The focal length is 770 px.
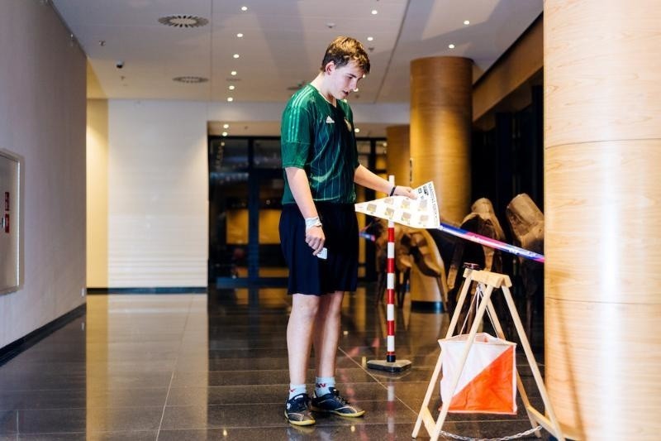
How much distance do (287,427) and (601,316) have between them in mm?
1408

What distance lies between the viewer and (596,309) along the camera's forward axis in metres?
2.78

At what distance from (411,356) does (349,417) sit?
83.3 inches

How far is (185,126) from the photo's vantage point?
551 inches

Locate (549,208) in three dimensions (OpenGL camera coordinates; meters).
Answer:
(0.85, 0.05, -3.03)

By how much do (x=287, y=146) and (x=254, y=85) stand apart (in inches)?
371

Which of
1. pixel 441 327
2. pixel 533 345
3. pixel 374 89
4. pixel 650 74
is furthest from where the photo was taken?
pixel 374 89

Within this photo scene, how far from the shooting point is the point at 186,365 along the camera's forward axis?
5.23m

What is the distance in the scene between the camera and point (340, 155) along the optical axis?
340 cm

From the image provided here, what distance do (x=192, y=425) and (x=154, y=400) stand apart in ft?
2.21

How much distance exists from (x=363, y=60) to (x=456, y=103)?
6.84 metres

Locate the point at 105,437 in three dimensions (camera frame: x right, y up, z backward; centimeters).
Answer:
(-94, -90, -323)

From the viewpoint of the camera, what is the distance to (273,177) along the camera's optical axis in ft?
53.3

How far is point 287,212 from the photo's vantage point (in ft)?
11.1

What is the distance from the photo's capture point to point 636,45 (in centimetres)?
275

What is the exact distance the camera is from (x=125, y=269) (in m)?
13.9

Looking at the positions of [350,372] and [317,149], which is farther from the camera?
[350,372]

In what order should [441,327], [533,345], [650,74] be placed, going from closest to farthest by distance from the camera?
[650,74] → [533,345] → [441,327]

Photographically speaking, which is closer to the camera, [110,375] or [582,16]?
[582,16]

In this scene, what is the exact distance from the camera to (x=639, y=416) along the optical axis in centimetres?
271

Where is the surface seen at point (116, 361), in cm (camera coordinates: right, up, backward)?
(-151, -99, -545)

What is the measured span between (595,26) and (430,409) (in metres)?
1.97

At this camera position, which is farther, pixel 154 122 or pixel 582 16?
pixel 154 122
